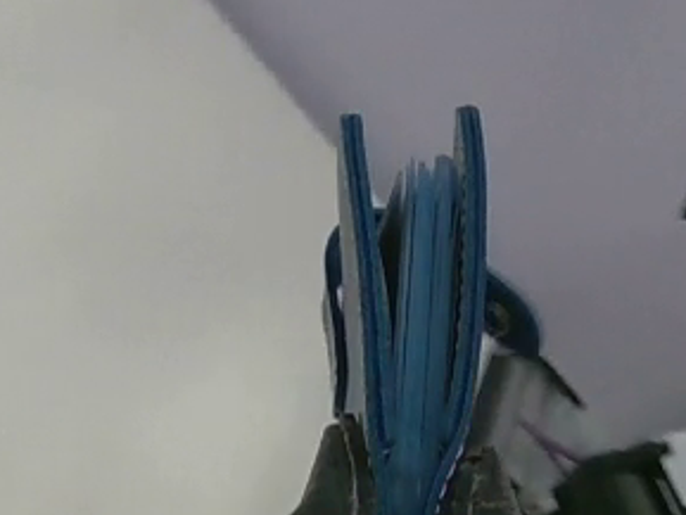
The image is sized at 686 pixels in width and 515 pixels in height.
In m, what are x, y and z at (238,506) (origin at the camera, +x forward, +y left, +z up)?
(0.498, 0.055, -0.133)

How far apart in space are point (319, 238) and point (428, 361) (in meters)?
0.610

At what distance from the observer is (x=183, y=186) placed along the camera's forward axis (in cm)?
64.1

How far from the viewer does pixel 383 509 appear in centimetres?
10.6

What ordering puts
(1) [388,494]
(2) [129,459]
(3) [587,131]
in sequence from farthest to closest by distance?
(3) [587,131] > (2) [129,459] > (1) [388,494]

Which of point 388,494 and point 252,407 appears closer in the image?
point 388,494

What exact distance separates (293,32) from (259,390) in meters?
0.386

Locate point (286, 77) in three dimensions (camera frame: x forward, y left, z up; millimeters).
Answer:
(856, 47, 158)

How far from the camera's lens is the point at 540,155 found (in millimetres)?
811

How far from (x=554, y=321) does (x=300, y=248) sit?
28.8 cm

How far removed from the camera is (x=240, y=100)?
30.27 inches

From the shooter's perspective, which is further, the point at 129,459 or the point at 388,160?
the point at 388,160

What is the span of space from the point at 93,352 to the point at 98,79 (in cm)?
22.4

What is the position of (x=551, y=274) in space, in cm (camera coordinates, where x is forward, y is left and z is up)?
(84.8, -19.4, -1.5)

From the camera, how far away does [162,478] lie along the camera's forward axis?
1.548 ft

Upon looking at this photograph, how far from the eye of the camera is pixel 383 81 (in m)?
0.831

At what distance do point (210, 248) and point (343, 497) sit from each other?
51.9cm

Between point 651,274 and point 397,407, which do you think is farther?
point 651,274

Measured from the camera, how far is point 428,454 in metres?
0.116

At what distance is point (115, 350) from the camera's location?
1.654 feet

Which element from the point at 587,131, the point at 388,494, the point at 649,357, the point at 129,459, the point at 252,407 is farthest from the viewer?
the point at 649,357

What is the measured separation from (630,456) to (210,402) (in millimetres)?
256

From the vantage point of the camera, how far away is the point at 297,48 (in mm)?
844
